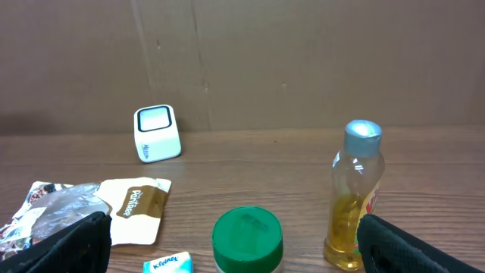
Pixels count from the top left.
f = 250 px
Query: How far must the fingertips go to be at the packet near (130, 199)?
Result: about 332 millimetres
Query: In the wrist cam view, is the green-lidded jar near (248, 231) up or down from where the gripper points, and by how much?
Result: down 103 millimetres
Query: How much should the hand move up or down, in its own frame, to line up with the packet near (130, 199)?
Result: down 174 millimetres
